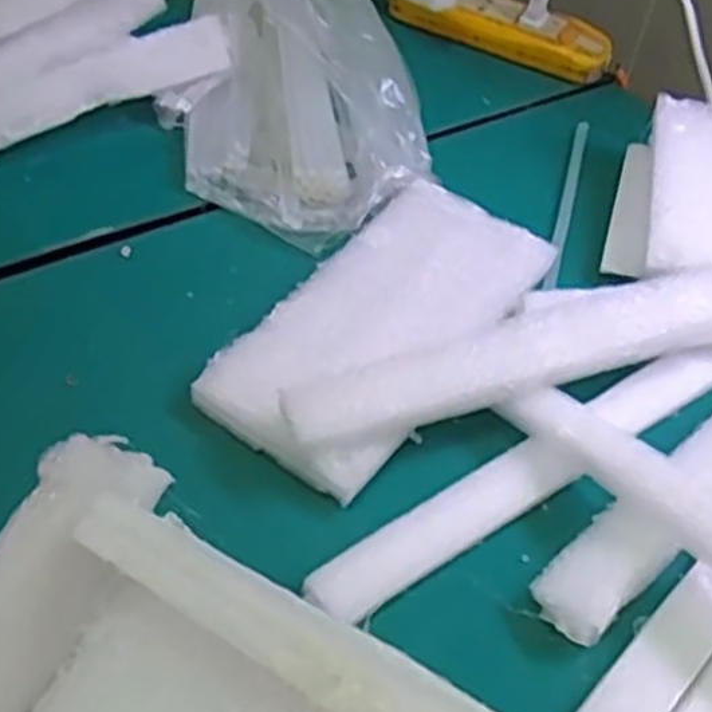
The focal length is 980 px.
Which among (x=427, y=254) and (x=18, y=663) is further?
(x=427, y=254)

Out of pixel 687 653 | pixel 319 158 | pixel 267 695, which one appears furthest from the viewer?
pixel 319 158

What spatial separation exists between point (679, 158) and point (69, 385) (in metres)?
0.409

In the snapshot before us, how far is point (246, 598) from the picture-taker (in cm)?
25.0

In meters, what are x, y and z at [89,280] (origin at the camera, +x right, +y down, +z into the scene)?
(-0.157, -0.044, 0.574)

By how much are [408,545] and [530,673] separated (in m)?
0.079

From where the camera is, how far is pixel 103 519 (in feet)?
0.898

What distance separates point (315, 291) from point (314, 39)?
230mm

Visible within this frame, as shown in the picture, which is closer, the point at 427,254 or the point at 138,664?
the point at 138,664

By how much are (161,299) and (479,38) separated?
0.365m

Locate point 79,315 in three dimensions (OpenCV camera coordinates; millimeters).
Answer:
(-158, -23, 557)

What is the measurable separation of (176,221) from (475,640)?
32.2 centimetres

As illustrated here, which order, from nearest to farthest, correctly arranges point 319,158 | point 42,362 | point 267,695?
point 267,695
point 42,362
point 319,158

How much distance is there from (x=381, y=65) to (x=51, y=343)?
319mm

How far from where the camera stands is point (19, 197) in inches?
25.03

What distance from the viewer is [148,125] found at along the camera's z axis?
667 millimetres

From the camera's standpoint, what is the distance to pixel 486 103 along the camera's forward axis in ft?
2.412

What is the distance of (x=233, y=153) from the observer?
63.8cm

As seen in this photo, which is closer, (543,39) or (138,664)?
(138,664)

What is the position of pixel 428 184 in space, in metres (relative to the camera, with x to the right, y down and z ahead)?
(0.045, -0.107, 0.610)

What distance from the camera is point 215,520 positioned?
48.1 cm

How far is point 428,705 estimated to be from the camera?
0.216 meters

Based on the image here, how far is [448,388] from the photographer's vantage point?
0.472m
